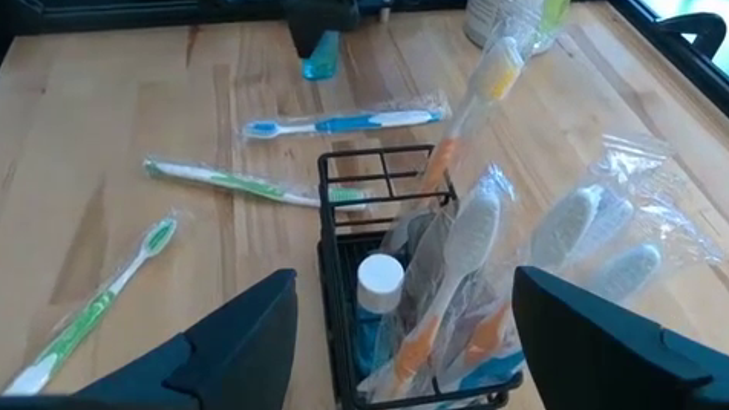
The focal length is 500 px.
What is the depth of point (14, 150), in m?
0.423
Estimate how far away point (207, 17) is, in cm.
56.7
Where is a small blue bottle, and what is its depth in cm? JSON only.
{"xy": [320, 63], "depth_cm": 49.8}
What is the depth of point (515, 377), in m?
0.209
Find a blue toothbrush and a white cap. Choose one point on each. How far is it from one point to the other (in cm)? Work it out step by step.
Blue toothbrush: at (337, 124), depth ~ 45.9 cm
White cap: at (379, 271), depth ~ 24.3 cm
Gap in the image plane ~ 10.9 cm
Depth gap = 45.9 - 24.3 = 21.6 cm
Straight-line distance = sqrt(gap in the image plane**2 + depth gap**2) = sqrt(10.9**2 + 21.6**2) = 24.2 cm
